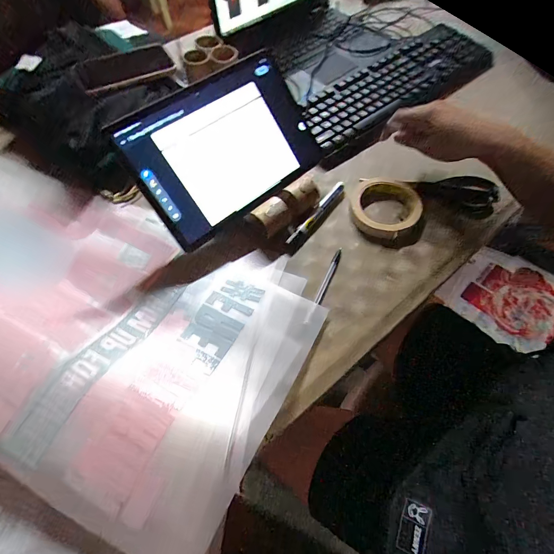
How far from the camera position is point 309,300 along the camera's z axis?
0.404m

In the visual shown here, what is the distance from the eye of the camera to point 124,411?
30.8cm

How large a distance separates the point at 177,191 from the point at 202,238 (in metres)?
0.064

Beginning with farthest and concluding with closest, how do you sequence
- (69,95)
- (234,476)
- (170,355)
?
(69,95) > (170,355) > (234,476)

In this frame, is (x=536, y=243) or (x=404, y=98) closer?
(x=404, y=98)

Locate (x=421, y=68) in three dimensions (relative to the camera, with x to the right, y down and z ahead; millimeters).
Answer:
(265, -382, 597)

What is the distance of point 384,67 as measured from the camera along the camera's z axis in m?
0.589

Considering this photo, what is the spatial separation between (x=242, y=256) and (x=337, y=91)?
373 mm

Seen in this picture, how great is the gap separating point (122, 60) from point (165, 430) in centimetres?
60.4

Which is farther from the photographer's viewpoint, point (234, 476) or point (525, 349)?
point (525, 349)

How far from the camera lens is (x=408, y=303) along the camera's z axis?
1.356 feet

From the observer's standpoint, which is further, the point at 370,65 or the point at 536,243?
the point at 536,243

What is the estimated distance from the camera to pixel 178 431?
30.1 cm

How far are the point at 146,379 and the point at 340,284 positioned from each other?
251 mm

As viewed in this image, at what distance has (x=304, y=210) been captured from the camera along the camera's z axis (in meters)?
0.464

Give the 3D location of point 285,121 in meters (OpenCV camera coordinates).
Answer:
(0.011, -0.215, 0.452)

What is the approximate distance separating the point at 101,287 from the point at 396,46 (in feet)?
2.225

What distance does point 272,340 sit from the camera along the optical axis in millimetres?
377

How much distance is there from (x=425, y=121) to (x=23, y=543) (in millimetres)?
644

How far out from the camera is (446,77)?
23.41 inches

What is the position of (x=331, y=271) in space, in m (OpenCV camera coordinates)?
(0.073, -0.007, 0.430)

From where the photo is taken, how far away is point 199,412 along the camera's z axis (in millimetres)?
315

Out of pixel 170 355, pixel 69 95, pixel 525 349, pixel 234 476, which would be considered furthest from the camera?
pixel 525 349
